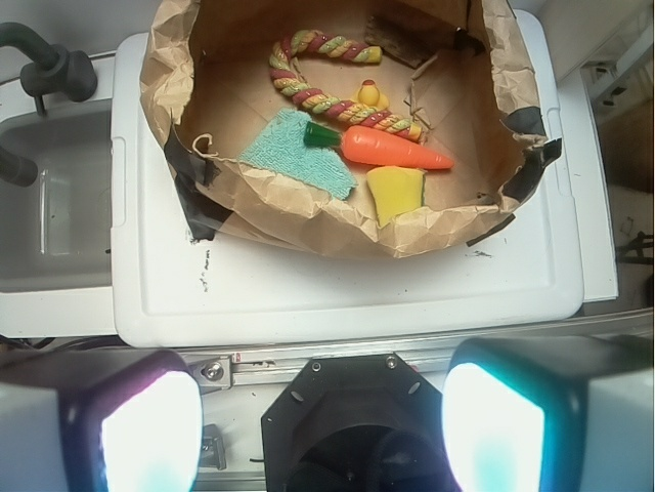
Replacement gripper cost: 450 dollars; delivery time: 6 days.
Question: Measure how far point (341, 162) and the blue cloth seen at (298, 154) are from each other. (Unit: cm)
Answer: 3.7

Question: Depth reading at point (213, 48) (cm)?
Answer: 28.9

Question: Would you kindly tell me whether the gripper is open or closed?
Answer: It is open.

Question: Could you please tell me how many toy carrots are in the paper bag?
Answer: There is one toy carrot in the paper bag.

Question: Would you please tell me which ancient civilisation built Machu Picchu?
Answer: The Inca civilisation

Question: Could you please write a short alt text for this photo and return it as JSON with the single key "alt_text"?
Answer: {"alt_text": "View from above of a paper bag holding several colourful items on a white surface beside a grey sink, with a gripper at the bottom edge."}

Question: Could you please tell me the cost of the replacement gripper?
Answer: 450 dollars

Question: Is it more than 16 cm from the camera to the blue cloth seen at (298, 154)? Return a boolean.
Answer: True

